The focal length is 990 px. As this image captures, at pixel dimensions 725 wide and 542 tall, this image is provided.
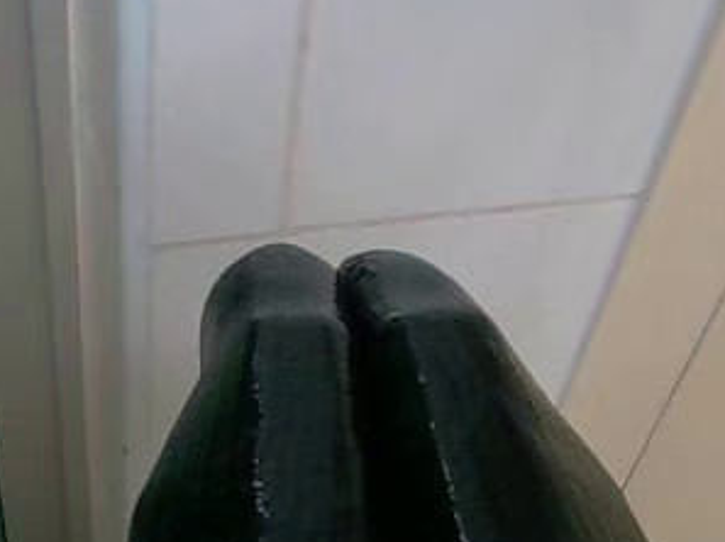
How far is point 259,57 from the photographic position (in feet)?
1.183

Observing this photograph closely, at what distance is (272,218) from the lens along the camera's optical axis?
41.4 cm

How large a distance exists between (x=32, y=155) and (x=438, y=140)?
0.733 feet

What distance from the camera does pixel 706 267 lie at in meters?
0.452

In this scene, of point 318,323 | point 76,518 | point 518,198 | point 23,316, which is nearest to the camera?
point 318,323

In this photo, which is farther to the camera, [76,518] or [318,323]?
[76,518]

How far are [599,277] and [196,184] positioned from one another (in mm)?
227

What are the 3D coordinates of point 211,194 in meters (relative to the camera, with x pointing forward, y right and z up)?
(0.395, -0.061, 0.031)

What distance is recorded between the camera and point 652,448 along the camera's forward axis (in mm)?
508

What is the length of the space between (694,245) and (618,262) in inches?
2.30

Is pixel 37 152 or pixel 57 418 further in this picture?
pixel 57 418

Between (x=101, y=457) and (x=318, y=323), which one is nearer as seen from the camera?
(x=318, y=323)

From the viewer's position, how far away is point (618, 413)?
52.8 cm

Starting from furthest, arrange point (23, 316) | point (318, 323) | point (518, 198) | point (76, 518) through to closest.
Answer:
1. point (76, 518)
2. point (23, 316)
3. point (518, 198)
4. point (318, 323)

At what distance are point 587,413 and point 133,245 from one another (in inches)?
10.85

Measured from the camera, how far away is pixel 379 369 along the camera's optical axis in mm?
73

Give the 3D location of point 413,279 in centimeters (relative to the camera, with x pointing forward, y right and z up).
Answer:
(8.3, 0.4, -0.1)

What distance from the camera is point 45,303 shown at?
22.56 inches

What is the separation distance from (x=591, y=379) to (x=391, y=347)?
1.610 feet

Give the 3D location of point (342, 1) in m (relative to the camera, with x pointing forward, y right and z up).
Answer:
(0.356, -0.007, 0.098)

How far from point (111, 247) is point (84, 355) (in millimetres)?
184

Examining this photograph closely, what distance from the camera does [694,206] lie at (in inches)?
17.87

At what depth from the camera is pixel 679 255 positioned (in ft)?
1.533
